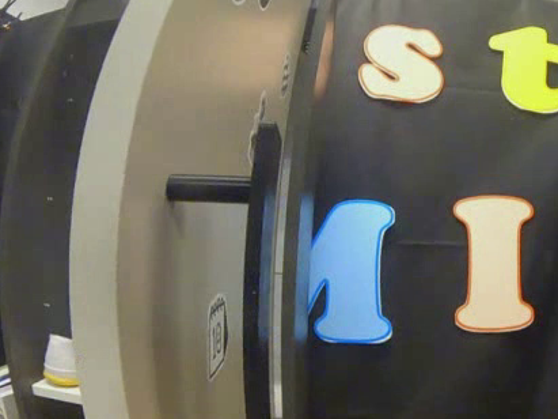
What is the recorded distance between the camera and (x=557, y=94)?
2.722 ft

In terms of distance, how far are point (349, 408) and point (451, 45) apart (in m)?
0.94

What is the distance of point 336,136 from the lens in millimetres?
913

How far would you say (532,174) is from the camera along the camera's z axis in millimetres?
806

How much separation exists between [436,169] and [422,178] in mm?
36

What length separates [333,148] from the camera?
0.91 metres

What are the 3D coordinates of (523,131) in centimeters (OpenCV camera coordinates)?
(49.4, -21.0, 82.9)

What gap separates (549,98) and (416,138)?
327mm

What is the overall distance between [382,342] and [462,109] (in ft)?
1.90

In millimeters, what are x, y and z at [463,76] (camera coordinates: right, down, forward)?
(375, -350, 885)

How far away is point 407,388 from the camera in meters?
0.79

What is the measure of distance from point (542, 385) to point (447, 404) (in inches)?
8.23

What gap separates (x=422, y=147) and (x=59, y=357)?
776 millimetres

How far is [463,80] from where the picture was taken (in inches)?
34.76

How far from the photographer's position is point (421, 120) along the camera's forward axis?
882mm

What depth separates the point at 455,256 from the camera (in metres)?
0.81

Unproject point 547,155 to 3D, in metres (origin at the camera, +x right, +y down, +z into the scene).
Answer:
(0.544, -0.152, 0.806)

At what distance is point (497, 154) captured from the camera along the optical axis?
831mm
